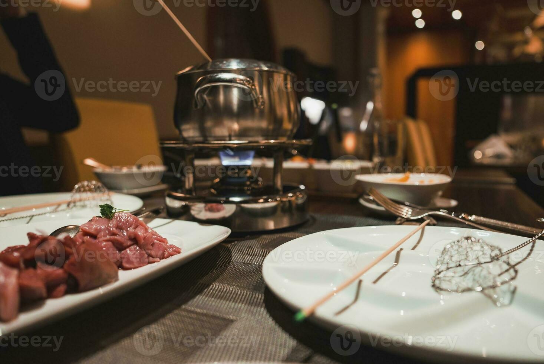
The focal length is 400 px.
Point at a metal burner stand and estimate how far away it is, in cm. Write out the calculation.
Location: (240, 207)
Opposite edges: (167, 192), (307, 198)
Apparent size = sqrt((307 - 167)**2 + (198 - 192)**2) = 140 px
Actual size ~ 19.3 cm
Depth = focal length * actual size / apparent size = 400 * 19.3 / 140 = 55.1 cm
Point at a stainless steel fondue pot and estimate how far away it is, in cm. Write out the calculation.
Location: (236, 102)
Opposite edges: (176, 102), (298, 102)
Apparent size = 298 - 176 = 122 px
Actual size ~ 17.3 cm
Depth = focal length * actual size / apparent size = 400 * 17.3 / 122 = 56.7 cm
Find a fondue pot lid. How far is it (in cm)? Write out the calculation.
Location: (236, 66)
Opposite edges: (177, 73), (292, 72)
Apparent size = sqrt((292 - 177)**2 + (73 - 72)**2) = 115 px
Actual size ~ 16.2 cm
Depth = focal length * actual size / apparent size = 400 * 16.2 / 115 = 56.3 cm
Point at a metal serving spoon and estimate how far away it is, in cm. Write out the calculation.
Location: (75, 227)
Opposite edges: (49, 234), (164, 208)
Apparent size = sqrt((164 - 49)**2 + (234 - 208)**2) = 118 px
Actual size ~ 12.7 cm
Depth = focal length * actual size / apparent size = 400 * 12.7 / 118 = 43.1 cm
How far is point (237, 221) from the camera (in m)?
0.540
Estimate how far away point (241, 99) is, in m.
0.556
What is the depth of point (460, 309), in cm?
30.3
